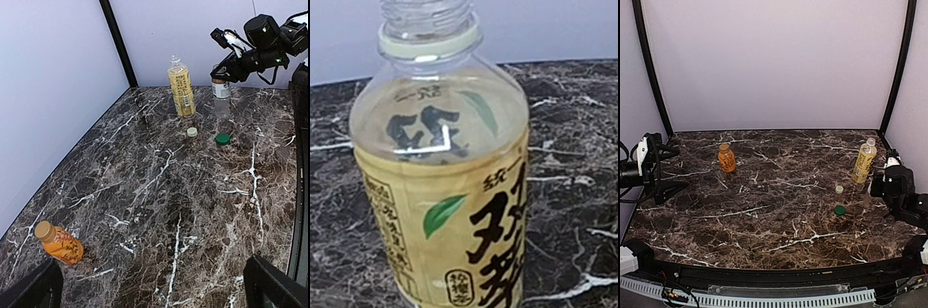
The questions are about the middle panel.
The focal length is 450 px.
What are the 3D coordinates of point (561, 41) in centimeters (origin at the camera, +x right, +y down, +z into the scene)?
(12.3, -14.6, 56.3)

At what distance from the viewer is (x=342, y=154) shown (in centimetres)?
42.2

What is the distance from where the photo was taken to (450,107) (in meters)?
0.137

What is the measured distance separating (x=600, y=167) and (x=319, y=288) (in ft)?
0.819

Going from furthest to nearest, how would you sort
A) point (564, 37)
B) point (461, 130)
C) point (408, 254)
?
point (564, 37)
point (408, 254)
point (461, 130)

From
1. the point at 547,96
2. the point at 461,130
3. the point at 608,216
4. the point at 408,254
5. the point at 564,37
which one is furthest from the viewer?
the point at 564,37

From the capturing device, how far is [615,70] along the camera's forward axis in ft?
1.704

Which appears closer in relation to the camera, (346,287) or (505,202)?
(505,202)

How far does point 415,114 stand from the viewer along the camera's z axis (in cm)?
13.7

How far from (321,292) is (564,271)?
171 mm

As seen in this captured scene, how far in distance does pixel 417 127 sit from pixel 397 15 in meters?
0.034

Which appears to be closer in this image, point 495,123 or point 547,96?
point 495,123

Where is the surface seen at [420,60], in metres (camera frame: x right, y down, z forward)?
(-0.013, -0.027, 0.129)

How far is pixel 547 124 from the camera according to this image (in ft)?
1.429

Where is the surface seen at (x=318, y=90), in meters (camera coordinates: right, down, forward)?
(-0.174, -0.078, 0.523)

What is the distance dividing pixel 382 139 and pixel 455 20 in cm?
4.2

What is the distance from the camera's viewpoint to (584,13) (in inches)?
21.34

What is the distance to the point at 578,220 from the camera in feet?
1.099

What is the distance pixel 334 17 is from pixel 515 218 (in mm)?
441

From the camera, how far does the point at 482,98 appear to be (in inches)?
5.53

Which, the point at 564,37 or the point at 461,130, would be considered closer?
the point at 461,130

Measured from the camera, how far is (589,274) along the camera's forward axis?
0.964 ft

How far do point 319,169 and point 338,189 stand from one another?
0.123 ft
